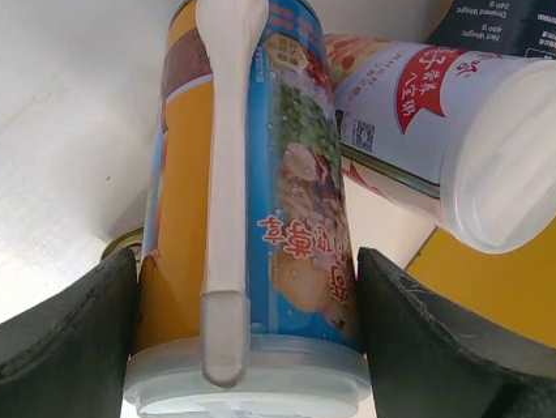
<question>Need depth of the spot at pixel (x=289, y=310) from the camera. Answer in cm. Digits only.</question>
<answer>11.0</answer>
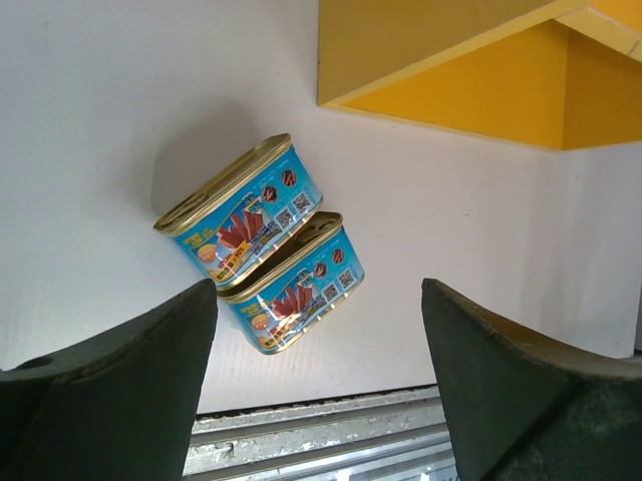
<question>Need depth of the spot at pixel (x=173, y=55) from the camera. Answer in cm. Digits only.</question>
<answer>25.2</answer>
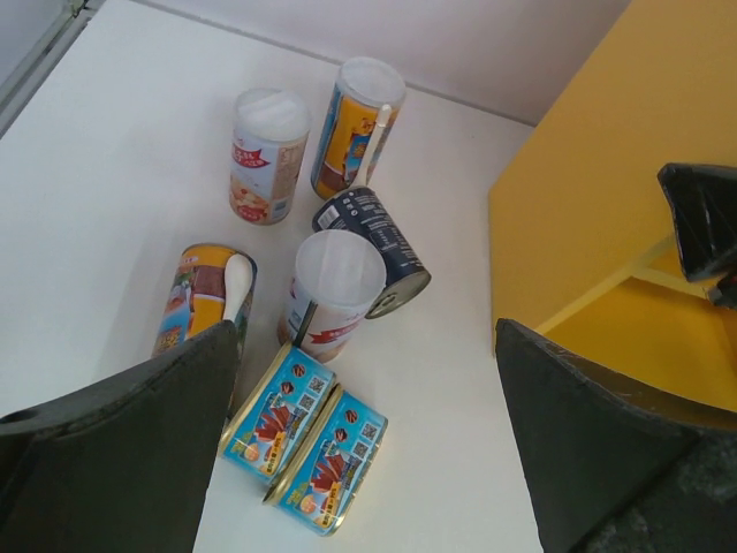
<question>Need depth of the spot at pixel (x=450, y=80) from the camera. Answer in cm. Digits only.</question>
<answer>69.6</answer>
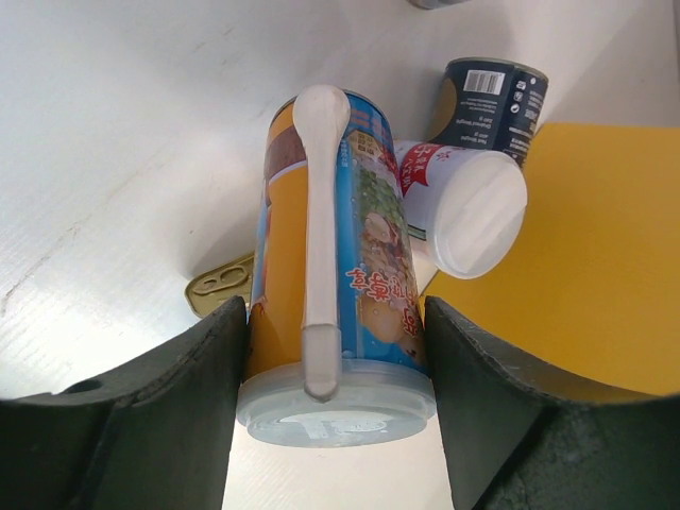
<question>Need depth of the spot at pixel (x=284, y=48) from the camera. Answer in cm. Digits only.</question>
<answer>25.2</answer>
